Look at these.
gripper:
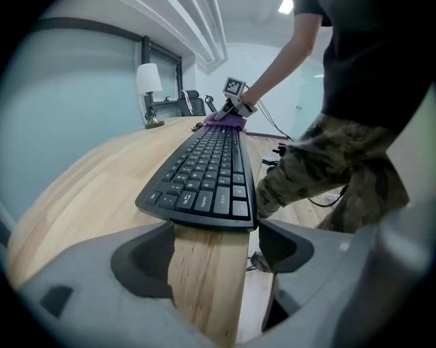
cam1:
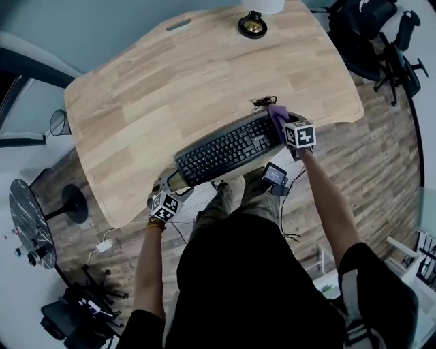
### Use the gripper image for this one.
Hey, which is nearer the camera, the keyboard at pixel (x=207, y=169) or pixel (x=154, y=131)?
The keyboard at pixel (x=207, y=169).

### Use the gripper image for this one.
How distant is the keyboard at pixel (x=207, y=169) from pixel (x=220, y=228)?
About 2.7 inches.

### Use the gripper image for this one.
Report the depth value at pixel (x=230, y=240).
About 3.9 inches.

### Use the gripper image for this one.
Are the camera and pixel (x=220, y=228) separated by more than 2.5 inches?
Yes.

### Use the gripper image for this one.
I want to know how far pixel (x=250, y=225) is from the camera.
About 3.2 inches.

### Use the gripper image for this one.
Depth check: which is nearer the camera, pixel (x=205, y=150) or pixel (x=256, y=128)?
Pixel (x=205, y=150).

